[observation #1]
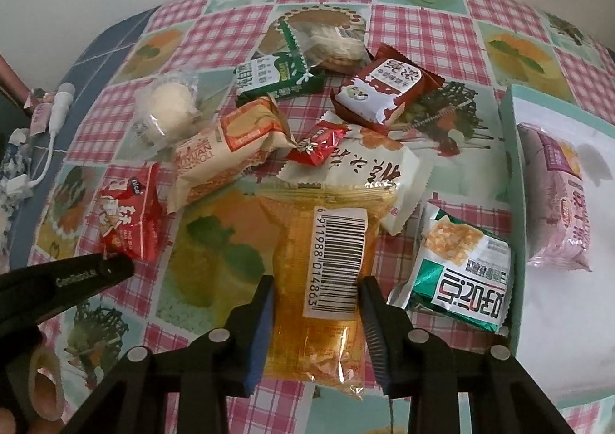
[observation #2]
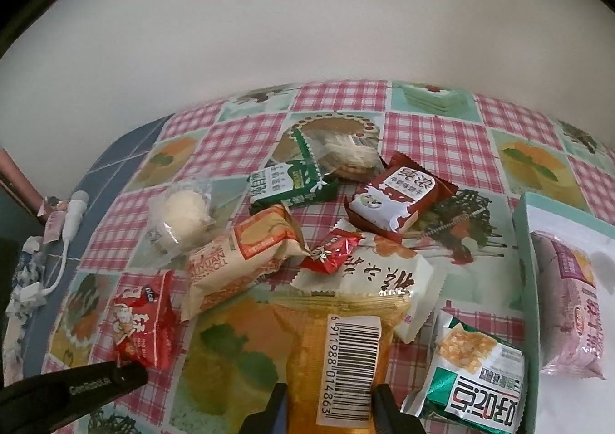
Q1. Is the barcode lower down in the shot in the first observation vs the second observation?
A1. no

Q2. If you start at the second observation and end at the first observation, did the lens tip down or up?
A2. down

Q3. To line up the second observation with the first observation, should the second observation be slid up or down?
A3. up

